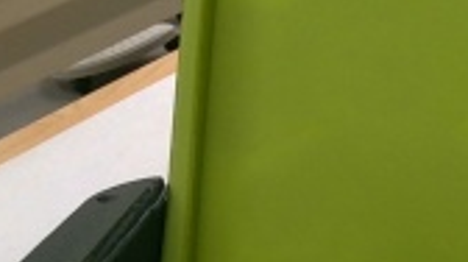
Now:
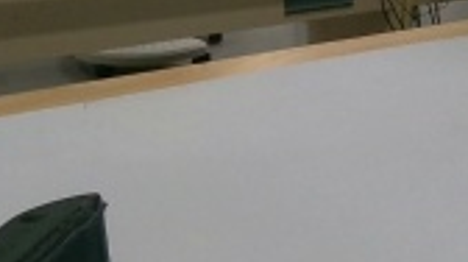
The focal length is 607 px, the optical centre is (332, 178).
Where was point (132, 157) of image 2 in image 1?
out of view
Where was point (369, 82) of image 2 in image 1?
hidden
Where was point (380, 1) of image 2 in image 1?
out of view
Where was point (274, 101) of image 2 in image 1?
[123, 142]
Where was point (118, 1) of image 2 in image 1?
[56, 17]
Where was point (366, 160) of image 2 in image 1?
hidden
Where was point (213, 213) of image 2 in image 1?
out of view
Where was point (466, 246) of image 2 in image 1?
out of view
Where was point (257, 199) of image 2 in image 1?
out of view
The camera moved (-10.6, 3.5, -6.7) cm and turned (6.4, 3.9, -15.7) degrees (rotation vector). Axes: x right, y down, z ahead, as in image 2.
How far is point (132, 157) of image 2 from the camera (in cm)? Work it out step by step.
In image 1: out of view, so can't triangulate
Estimated depth ≈ 35.4 cm
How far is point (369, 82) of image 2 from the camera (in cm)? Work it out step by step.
In image 1: hidden, so can't triangulate
Estimated depth ≈ 46.4 cm
